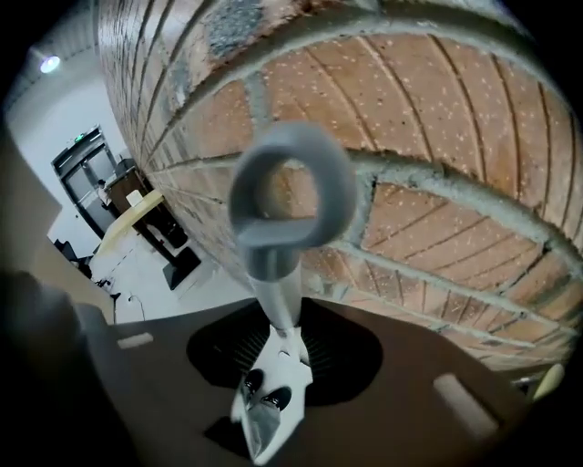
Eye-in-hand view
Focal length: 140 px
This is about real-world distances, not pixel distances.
<question>Please compute the straight-line distance between the spot at (365,189) and the spot at (368,234). Reply in plain English.</question>
<answer>A string stretched from the spot at (365,189) to the spot at (368,234) would measure 2.9 centimetres.</answer>
<question>camera to the spot at (378,292) distance pls
Reply in plain English.</question>
<answer>Looking through the camera, the spot at (378,292) is about 10.5 centimetres away.</answer>
<question>What's the z-distance of the spot at (194,164) from the camera? Reply in plain English.</question>
<answer>The z-distance from the camera to the spot at (194,164) is 14.9 centimetres.</answer>
<question>What depth does the camera see the spot at (196,120) at? Reply in plain English.</question>
<answer>Seen from the camera, the spot at (196,120) lies at a depth of 9.1 centimetres.</answer>
